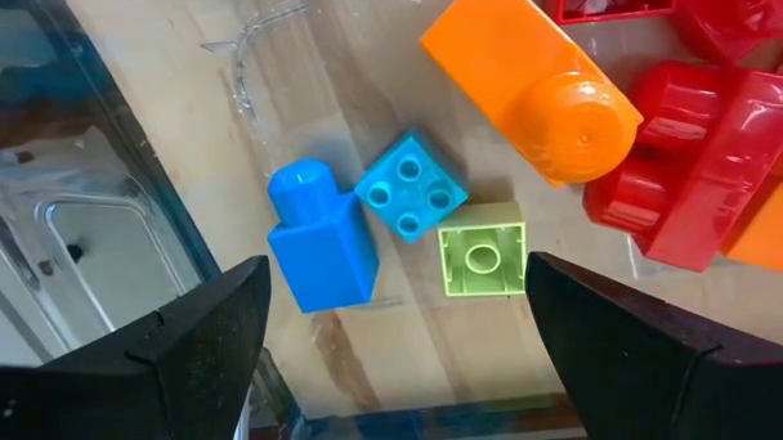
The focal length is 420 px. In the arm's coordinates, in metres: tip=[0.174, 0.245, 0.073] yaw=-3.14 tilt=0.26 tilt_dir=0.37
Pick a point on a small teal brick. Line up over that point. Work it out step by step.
Small teal brick: pixel (408, 188)
Going straight down, the gripper lands at: (432, 194)
Offset right in the picture ≈ -0.010 m
Offset up in the picture ≈ 0.001 m
Picture right, in the arm's axes = (cos(yaw), sin(yaw)) = (cos(-3.14), sin(-3.14)) = (-1.000, -0.002)
Picture up, in the arm's axes = (-sin(yaw), cos(yaw)) = (0.002, -1.000)
Move = offset right × picture right + offset up × picture up = -0.010 × (-1.000, -0.002) + 0.001 × (0.002, -1.000) = (0.010, -0.001) m
Target = tip + move = (0.174, 0.245) + (0.010, -0.001) = (0.184, 0.244) m
Distance to move = √(0.010² + (-0.001)²) = 0.010 m
Lined up already (within 0.02 m)? 0.010 < 0.02, so yes
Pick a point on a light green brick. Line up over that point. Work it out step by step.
Light green brick: pixel (483, 256)
Going straight down, the gripper lands at: (432, 194)
Offset right in the picture ≈ 0.021 m
Offset up in the picture ≈ -0.027 m
Picture right, in the arm's axes = (cos(yaw), sin(yaw)) = (cos(-3.14), sin(-3.14)) = (-1.000, -0.002)
Picture up, in the arm's axes = (-sin(yaw), cos(yaw)) = (0.002, -1.000)
Move = offset right × picture right + offset up × picture up = 0.021 × (-1.000, -0.002) + (-0.027) × (0.002, -1.000) = (-0.021, 0.027) m
Target = tip + move = (0.174, 0.245) + (-0.021, 0.027) = (0.153, 0.272) m
Distance to move = √((-0.021)² + 0.027²) = 0.034 m
Lined up already (within 0.02 m)? 0.034 ≥ 0.02, so no
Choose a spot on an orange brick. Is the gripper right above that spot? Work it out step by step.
Orange brick: pixel (533, 81)
Going straight down, the gripper lands at: (432, 194)
Offset right in the picture ≈ 0.026 m
Offset up in the picture ≈ 0.045 m
Picture right, in the arm's axes = (cos(yaw), sin(yaw)) = (cos(-3.14), sin(-3.14)) = (-1.000, -0.002)
Picture up, in the arm's axes = (-sin(yaw), cos(yaw)) = (0.002, -1.000)
Move = offset right × picture right + offset up × picture up = 0.026 × (-1.000, -0.002) + 0.045 × (0.002, -1.000) = (-0.026, -0.045) m
Target = tip + move = (0.174, 0.245) + (-0.026, -0.045) = (0.148, 0.200) m
Distance to move = √((-0.026)² + (-0.045)²) = 0.052 m
Lined up (within 0.02 m)? 0.052 ≥ 0.02, so no
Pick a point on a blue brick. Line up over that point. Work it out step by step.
Blue brick: pixel (320, 239)
Going straight down, the gripper lands at: (432, 194)
Offset right in the picture ≈ -0.042 m
Offset up in the picture ≈ -0.019 m
Picture right, in the arm's axes = (cos(yaw), sin(yaw)) = (cos(-3.14), sin(-3.14)) = (-1.000, -0.002)
Picture up, in the arm's axes = (-sin(yaw), cos(yaw)) = (0.002, -1.000)
Move = offset right × picture right + offset up × picture up = -0.042 × (-1.000, -0.002) + (-0.019) × (0.002, -1.000) = (0.042, 0.019) m
Target = tip + move = (0.174, 0.245) + (0.042, 0.019) = (0.216, 0.264) m
Distance to move = √(0.042² + 0.019²) = 0.046 m
Lined up already (within 0.02 m)? 0.046 ≥ 0.02, so no
